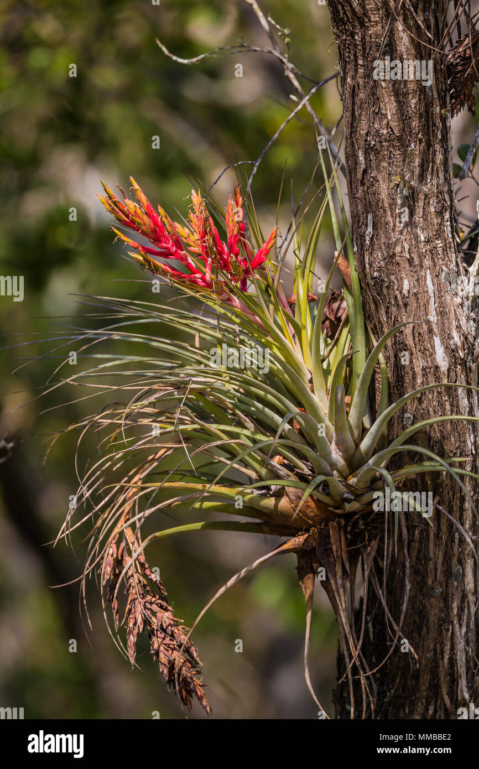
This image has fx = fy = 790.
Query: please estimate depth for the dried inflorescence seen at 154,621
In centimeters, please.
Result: 75.4 centimeters
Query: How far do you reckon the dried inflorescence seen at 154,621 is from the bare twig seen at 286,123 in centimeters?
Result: 50.6 centimeters
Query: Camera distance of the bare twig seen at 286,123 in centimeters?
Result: 79.3 centimeters
